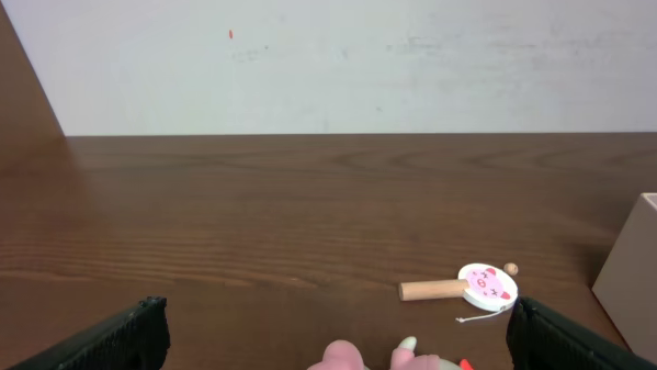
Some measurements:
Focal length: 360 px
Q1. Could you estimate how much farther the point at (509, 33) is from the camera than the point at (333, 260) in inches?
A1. 6.4 inches.

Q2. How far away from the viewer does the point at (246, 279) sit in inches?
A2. 13.2 inches.

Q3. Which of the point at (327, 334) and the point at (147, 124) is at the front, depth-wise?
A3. The point at (327, 334).

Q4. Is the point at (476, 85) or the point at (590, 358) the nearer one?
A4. The point at (590, 358).

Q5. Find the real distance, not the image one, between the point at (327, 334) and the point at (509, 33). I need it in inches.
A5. 19.2 inches.

